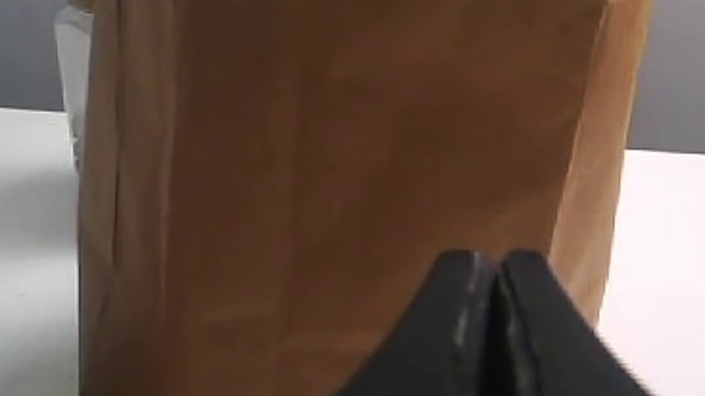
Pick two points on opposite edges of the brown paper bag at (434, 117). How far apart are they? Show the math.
Real size ≈ 16.8 cm
Opposite edges: (86, 128), (629, 112)
Size in pixels = √((629 - 86)² + (128 - 112)²) = 543 px
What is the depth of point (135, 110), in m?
0.264
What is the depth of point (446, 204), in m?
0.261
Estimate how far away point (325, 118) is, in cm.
24.1
